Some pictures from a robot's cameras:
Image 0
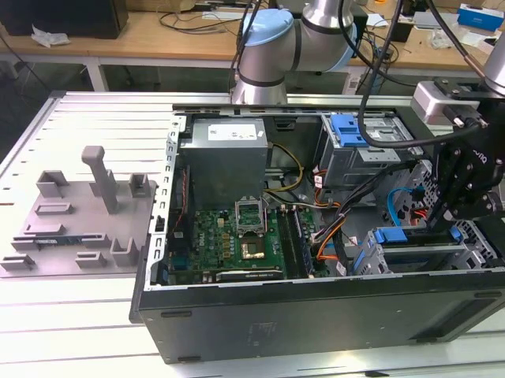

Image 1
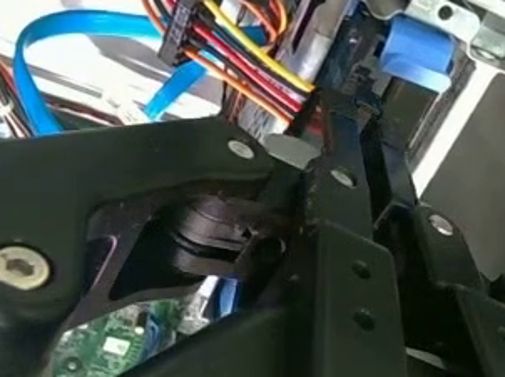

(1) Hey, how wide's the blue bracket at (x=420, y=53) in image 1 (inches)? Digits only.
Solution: 0.7
